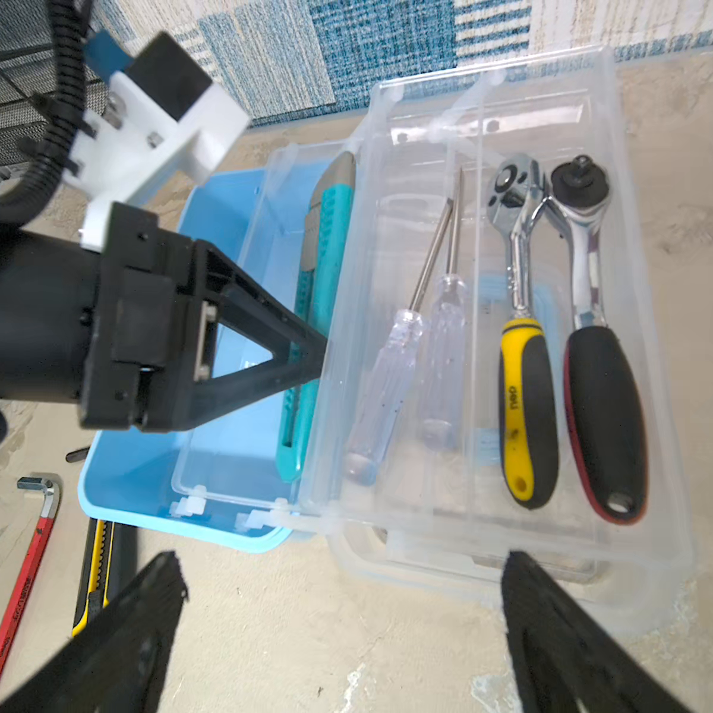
Q1. On which side, left or right, of the fingers is the light blue toolbox at (129, 470)?
A1. Hmm, left.

Q2. Distance the end effector must still advance to draw even with the light blue toolbox at (129, 470), in centimetres?
A2. Estimated 16.2 centimeters.

